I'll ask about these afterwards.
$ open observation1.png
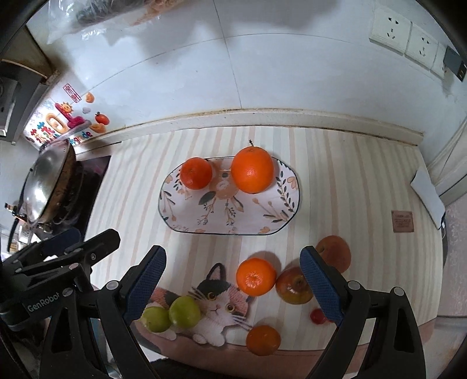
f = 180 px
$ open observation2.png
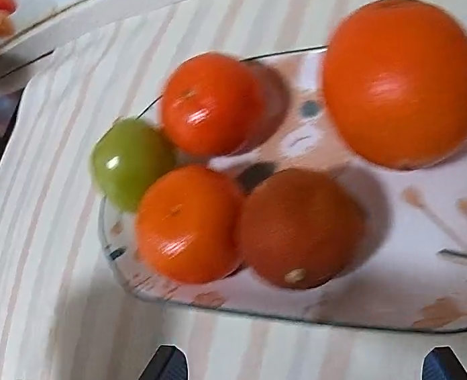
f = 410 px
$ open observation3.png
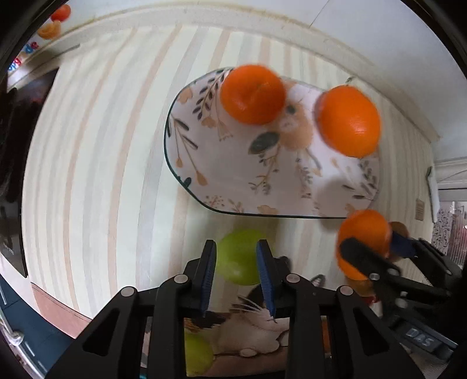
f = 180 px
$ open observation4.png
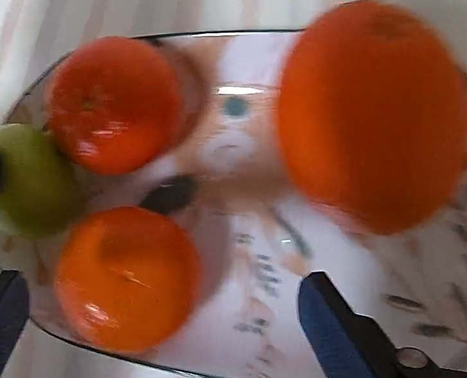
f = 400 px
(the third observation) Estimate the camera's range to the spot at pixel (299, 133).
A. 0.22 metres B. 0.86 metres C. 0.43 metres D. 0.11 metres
A.
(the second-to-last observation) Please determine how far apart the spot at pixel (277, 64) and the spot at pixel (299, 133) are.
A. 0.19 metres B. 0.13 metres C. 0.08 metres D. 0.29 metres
B.
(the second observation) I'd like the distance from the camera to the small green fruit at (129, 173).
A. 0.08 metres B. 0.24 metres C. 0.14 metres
B.
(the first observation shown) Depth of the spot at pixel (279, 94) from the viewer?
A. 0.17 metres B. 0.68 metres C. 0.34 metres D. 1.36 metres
C.
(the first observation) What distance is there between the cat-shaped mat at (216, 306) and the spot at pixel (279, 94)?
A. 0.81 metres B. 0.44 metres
B.
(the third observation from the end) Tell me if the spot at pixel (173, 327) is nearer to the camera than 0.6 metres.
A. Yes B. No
A.
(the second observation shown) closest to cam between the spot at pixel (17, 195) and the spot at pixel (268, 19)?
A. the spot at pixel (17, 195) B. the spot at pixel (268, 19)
B.
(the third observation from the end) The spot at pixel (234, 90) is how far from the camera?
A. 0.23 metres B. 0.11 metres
A.
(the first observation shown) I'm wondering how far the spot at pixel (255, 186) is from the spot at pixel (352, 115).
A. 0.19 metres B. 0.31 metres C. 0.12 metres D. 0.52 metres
B.
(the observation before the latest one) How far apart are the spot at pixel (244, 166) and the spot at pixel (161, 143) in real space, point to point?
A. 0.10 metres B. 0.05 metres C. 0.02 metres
A.
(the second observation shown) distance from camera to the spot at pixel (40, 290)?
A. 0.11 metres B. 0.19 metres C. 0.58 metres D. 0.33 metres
D.
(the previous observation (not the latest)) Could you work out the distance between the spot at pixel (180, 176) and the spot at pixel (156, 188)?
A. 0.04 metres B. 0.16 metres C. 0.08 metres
A.
